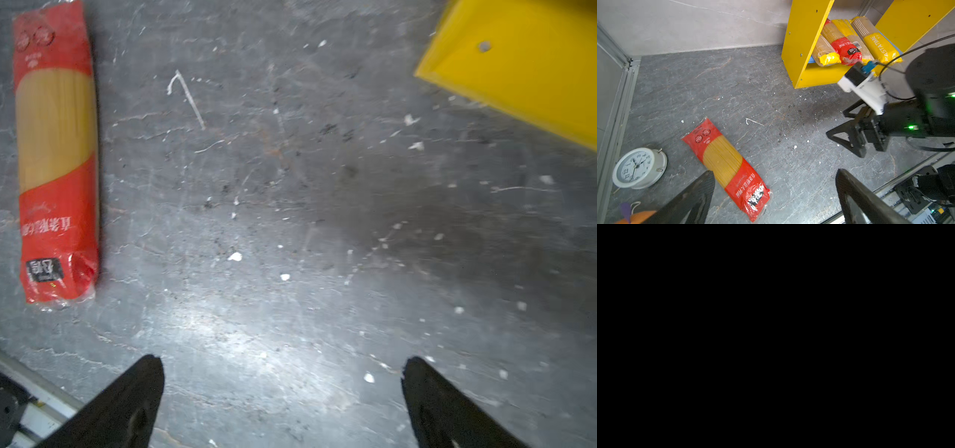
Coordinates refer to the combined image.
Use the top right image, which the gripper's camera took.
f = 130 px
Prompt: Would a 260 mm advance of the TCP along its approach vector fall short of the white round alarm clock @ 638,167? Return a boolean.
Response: False

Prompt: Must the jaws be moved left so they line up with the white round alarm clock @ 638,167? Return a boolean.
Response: True

